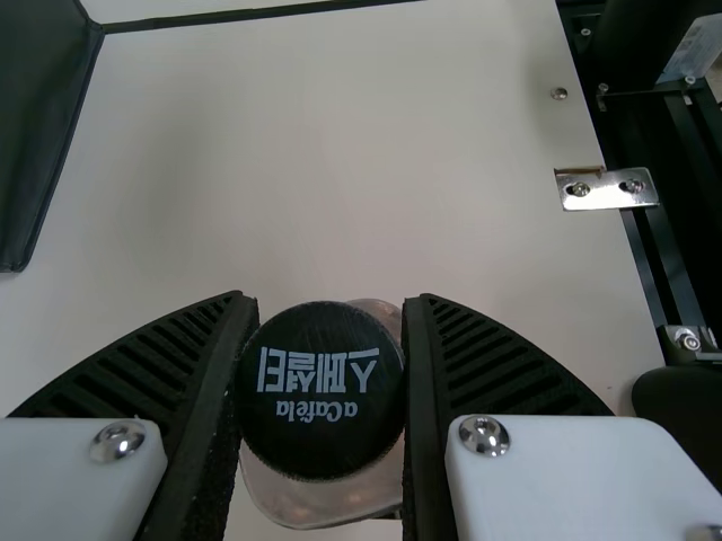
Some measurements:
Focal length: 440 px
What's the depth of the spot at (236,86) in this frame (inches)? About 16.0 in
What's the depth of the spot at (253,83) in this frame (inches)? About 16.0 in
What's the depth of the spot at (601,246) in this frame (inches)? About 12.1 in
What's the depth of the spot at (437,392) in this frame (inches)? About 3.3 in
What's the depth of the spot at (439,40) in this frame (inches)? About 16.1 in
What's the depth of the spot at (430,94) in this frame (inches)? About 15.0 in
